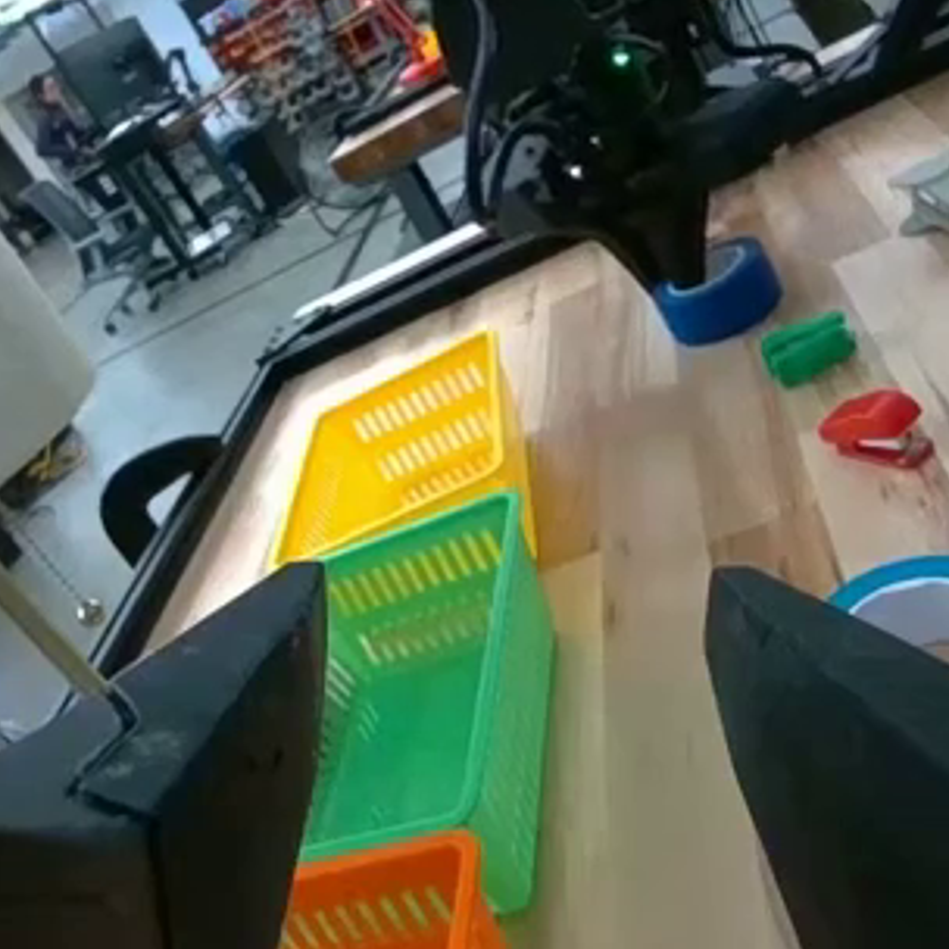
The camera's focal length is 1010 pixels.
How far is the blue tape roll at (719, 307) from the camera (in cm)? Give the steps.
Real span ~ 5.9 cm
Edges: (664, 319), (771, 266)
Span in pixels = sqrt((771 - 664)**2 + (319 - 266)**2) = 119 px
Distance from the camera = focal length * real span / span in pixels = 1010 * 5.9 / 119 = 50.1 cm
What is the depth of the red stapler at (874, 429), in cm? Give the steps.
Real span ~ 3.4 cm
Edges: (819, 429), (916, 429)
Span in pixels = 916 - 819 = 97 px
Distance from the camera = focal length * real span / span in pixels = 1010 * 3.4 / 97 = 35.4 cm
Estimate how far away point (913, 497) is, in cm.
35.6
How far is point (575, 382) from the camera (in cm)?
56.8
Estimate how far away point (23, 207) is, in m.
4.477
